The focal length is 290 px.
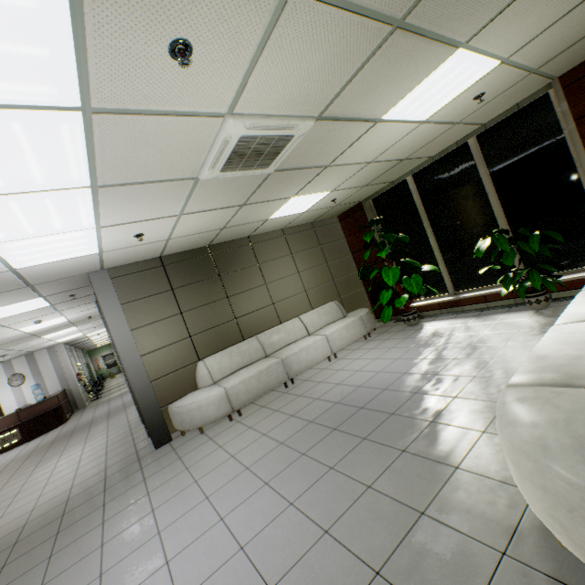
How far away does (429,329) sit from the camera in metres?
6.02

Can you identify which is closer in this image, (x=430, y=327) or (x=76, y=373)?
(x=430, y=327)

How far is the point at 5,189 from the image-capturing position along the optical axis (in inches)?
90.2

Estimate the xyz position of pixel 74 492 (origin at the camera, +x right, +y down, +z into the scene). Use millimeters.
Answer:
(-3430, 3142, 4602)

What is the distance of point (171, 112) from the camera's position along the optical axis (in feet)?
7.11

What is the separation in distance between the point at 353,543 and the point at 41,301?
21.9 feet

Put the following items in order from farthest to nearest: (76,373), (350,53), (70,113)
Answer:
1. (76,373)
2. (350,53)
3. (70,113)

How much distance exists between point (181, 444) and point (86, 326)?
30.6 ft

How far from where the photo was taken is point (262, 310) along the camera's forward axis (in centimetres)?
668

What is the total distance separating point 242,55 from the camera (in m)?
1.89

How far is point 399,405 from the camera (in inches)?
139

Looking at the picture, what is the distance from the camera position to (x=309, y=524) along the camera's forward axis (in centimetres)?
229

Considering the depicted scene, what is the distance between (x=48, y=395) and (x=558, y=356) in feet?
59.0

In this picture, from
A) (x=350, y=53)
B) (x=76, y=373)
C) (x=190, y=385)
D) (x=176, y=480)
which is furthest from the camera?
(x=76, y=373)

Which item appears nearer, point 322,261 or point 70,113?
point 70,113

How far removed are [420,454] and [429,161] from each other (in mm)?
5678

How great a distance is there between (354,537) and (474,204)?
237 inches

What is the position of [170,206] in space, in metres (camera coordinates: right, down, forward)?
(-1.54, -1.09, 3.68)

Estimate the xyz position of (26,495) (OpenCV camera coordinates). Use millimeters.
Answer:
(-4745, 3634, 5227)

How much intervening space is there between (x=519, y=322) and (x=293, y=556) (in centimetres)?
464

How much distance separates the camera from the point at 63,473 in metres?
5.66

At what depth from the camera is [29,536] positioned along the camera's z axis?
376 centimetres

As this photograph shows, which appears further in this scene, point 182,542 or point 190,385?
point 190,385
